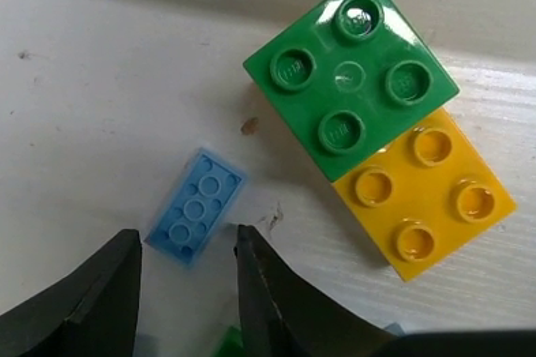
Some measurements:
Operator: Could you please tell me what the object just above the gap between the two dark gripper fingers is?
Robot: It is a small blue toy building brick, lying with its hollow underside facing up.
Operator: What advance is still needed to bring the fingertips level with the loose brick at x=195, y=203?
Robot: 0.010 m
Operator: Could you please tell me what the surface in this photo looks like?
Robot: It is a pale, whitish surface with a few small marks and specks on it.
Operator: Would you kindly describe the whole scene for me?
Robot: A green toy brick and a yellow one sit together at the upper right of a pale surface, and a small blue brick lies with its underside facing up near the middle. Two dark gripper fingers reach in from the bottom edge, on either side of the space just below the blue brick. A bit of something green is also partly visible at the bottom.
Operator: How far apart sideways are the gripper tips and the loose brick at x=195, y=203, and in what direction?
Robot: 0.002 m right
